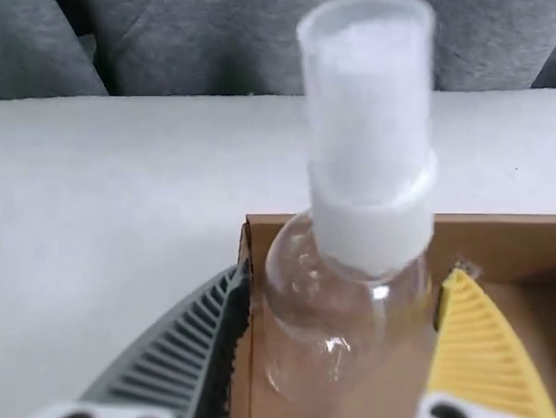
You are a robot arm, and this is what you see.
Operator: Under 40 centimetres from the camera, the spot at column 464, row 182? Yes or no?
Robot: Yes
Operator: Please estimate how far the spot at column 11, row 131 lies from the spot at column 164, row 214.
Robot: 148 millimetres
